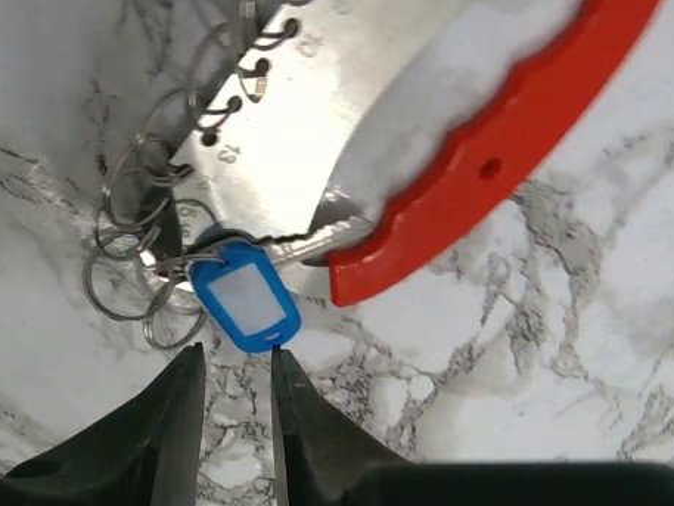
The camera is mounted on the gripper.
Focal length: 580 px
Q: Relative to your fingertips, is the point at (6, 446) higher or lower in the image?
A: lower
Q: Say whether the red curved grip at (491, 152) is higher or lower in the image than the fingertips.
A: higher
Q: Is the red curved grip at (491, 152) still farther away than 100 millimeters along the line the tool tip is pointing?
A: no
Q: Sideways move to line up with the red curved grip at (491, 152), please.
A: 0.068 meters right
